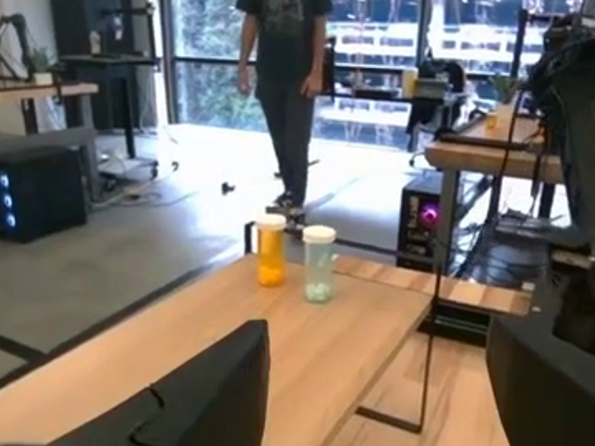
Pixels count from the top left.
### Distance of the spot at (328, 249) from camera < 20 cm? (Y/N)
N

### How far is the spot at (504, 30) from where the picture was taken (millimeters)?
3965 mm

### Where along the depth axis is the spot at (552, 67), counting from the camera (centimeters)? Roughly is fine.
64 cm

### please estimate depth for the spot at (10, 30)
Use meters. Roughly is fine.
3.60 m

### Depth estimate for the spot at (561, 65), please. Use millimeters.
632 mm

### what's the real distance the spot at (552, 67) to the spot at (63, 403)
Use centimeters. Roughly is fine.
63 cm

